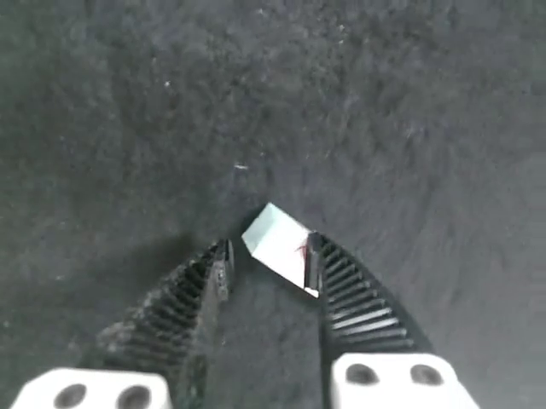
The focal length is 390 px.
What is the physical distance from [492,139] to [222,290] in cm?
12.9

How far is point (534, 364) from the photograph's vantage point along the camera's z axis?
8.94 inches

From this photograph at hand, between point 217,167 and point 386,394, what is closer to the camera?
point 386,394

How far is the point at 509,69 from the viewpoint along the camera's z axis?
0.154m

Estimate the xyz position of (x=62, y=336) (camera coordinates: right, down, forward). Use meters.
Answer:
(-0.070, 0.047, 0.133)

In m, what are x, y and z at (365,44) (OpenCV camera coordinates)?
(0.033, -0.053, 0.133)

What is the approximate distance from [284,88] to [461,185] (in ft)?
0.300

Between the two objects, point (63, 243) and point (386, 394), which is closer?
point (386, 394)

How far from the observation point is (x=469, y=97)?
15.3 centimetres

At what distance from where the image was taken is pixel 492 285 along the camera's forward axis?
192 millimetres

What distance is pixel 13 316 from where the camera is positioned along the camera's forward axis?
0.126 meters

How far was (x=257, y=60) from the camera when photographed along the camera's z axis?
123mm

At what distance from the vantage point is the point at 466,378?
0.210 metres

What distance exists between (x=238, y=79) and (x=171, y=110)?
0.92 inches

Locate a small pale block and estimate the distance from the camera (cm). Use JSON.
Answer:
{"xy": [276, 247], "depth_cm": 12.6}

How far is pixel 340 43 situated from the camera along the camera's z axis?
0.427 ft

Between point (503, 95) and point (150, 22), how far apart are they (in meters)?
0.138

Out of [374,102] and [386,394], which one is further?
[374,102]
